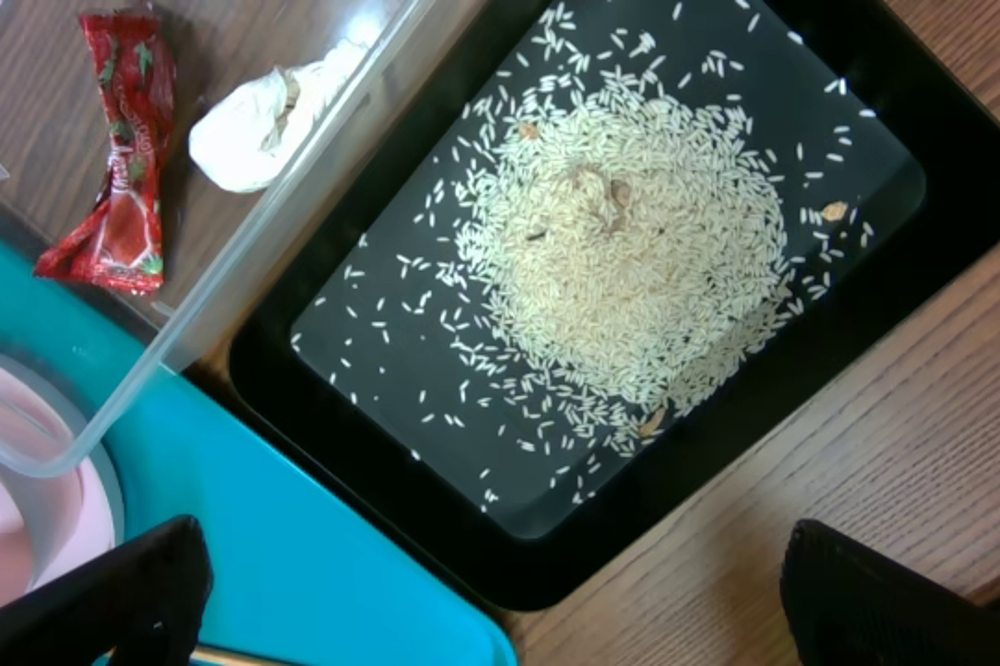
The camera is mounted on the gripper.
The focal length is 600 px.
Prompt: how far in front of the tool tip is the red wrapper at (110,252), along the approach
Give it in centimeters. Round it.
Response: Approx. 20 centimeters.

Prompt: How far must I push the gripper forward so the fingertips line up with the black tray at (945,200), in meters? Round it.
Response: 0.17 meters ahead.

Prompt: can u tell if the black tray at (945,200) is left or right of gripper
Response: Easy: right.

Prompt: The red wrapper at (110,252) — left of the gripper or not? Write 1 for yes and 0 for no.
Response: 1

